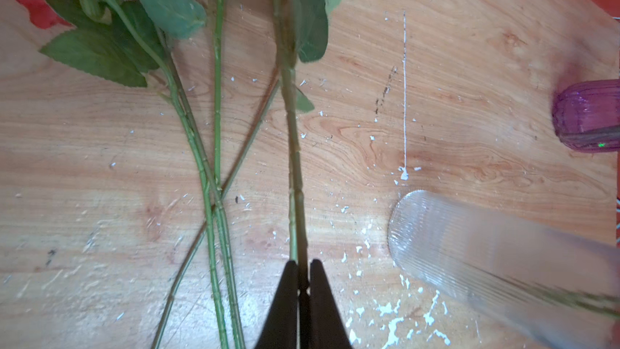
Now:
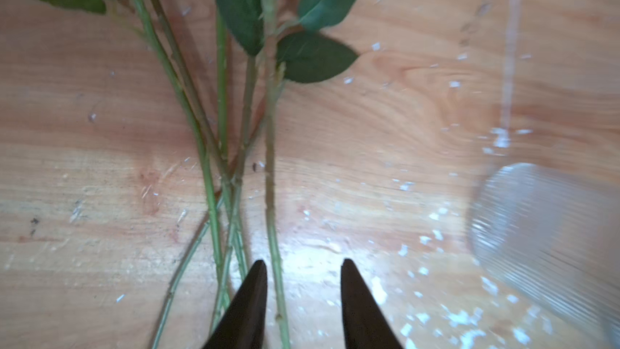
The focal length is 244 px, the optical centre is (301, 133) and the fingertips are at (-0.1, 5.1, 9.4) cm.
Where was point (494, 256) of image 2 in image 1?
[406, 257]
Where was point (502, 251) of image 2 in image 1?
[410, 253]
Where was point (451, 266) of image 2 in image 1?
[378, 268]
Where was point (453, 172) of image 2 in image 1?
[375, 198]
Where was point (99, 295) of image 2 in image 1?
[101, 315]
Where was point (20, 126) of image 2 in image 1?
[50, 173]
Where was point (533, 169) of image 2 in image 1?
[425, 194]
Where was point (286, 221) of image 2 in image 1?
[259, 240]
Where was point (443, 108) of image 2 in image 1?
[366, 154]
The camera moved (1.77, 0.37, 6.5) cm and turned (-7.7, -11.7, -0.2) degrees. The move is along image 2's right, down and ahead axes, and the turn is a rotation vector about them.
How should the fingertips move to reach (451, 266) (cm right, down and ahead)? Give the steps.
Match in image 1: (378, 268)
Lens distortion: small, but non-square pixels can throw off triangulation
Estimated depth: about 18.5 cm
Right of the camera: about 11.4 cm
Down from the camera: about 9.5 cm
Offset = (right, down, depth) - fingertips = (11.4, 9.5, 18.5) - (-0.1, 5.1, 9.4) = (11.5, 4.4, 9.1) cm
Between the fingers? no
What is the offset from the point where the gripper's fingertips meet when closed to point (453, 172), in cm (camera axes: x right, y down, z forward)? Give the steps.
Match in image 1: (375, 198)
Lens distortion: small
With the camera's turn undone = (375, 198) rotated by (7.7, 11.7, 0.2) degrees = (431, 168)
Parallax in x = 431 - 453 = -22 px
Pixels from centre = 431 - 301 = 130 px
Depth = (focal length * move right - pixels from centre * move ahead) / parallax = (244 * 1.77 - 130 * 6.5) / (-22) = (431.88 - 845) / (-22) = -413.12 / (-22) = 18.8 cm
Right of the camera: about 11.7 cm
Down from the camera: about 2.8 cm
Offset = (right, down, depth) - fingertips = (11.7, 2.8, 18.8) - (-0.1, 5.1, 9.4) = (11.8, -2.3, 9.4) cm
Between the fingers? no
